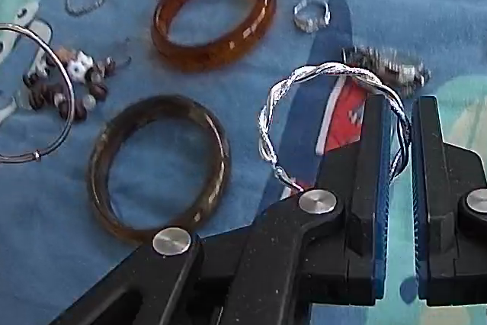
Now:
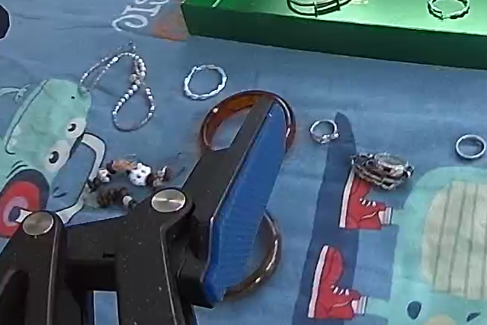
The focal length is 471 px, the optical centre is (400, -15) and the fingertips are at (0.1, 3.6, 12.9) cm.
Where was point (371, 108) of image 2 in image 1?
out of view
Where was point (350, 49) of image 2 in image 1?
out of view
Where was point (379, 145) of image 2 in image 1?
[385, 37]
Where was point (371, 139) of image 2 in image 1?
[374, 29]
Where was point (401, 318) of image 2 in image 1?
[389, 300]
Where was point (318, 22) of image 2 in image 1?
out of view
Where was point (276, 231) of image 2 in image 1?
[225, 151]
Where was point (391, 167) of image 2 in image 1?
[398, 69]
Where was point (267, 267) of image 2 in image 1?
[208, 201]
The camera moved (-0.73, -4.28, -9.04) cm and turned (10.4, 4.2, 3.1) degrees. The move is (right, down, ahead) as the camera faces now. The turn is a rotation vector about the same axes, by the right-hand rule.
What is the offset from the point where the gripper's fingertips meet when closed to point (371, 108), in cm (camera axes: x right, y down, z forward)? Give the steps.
Match in image 1: out of view, so can't triangulate
Estimated depth: about 34.3 cm
Right of the camera: about -2.1 cm
Down from the camera: about 9.2 cm
Offset = (right, down, depth) - fingertips = (-2.1, 9.2, 34.3) - (0.1, 3.6, 12.9) = (-2.2, 5.6, 21.4) cm
If I closed now, would that point be between the fingertips? no
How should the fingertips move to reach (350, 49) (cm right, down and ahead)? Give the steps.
Match in image 1: out of view, so can't triangulate
Estimated depth: about 39.4 cm
Right of the camera = (x - centre x) * depth / focal length = (350 - 400) * 39.4 / 471 = -4.2 cm
Down from the camera = (y - centre y) * depth / focal length = (49 - (-15)) * 39.4 / 471 = 5.4 cm
Offset = (right, down, depth) - fingertips = (-4.2, 5.4, 39.4) - (0.1, 3.6, 12.9) = (-4.3, 1.8, 26.5) cm
If I closed now, would that point be between the fingertips? no
